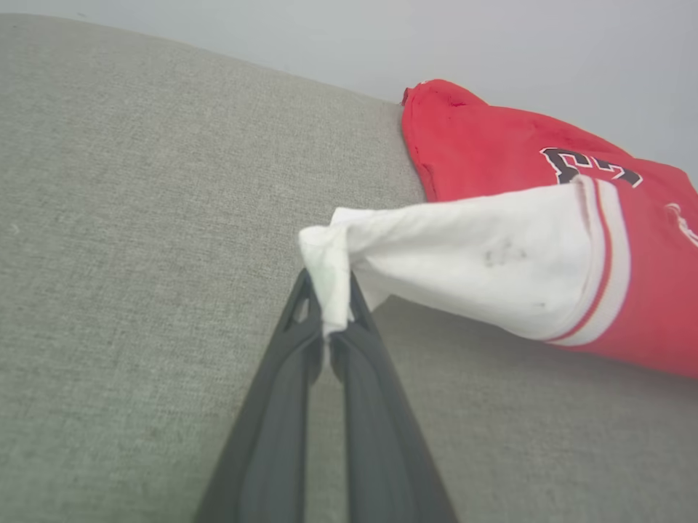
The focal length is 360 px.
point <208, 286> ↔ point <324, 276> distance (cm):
8.7
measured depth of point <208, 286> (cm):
15.2
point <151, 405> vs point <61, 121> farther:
point <61, 121>
